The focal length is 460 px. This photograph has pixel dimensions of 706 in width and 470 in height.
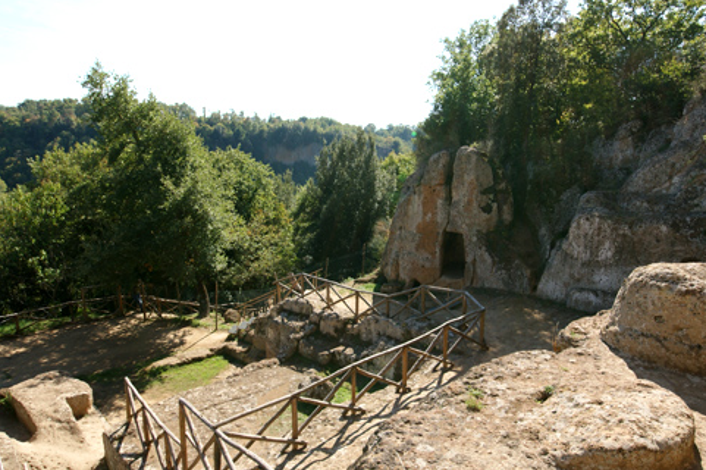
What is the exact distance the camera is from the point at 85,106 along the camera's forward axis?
59.4 feet

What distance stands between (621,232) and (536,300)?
10.8 feet

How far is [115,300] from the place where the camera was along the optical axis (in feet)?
65.3

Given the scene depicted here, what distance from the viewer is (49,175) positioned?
23.6 meters

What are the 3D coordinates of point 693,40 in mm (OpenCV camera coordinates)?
(13468, -7611, 18203)

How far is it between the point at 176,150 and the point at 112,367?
26.5ft

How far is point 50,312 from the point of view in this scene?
1954 cm

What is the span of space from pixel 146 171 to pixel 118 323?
237 inches

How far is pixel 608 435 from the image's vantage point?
3887 millimetres

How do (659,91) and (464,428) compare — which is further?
(659,91)

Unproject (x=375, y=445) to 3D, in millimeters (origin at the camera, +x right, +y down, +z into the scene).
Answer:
(220, 2041, 4328)

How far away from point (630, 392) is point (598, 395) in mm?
327

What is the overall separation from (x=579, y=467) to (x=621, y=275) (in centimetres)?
1025

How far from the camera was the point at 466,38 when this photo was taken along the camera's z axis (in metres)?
28.3

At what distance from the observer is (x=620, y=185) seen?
577 inches

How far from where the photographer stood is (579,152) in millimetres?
15855

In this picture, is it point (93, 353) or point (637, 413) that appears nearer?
point (637, 413)

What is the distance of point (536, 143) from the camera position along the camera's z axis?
17341 mm

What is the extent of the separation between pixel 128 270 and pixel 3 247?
9723 millimetres

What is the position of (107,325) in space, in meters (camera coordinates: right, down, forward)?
(-9.14, 3.44, 17.52)

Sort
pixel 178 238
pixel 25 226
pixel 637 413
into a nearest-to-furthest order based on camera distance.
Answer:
pixel 637 413, pixel 178 238, pixel 25 226

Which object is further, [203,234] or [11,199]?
[11,199]

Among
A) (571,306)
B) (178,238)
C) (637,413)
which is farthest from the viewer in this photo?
(178,238)
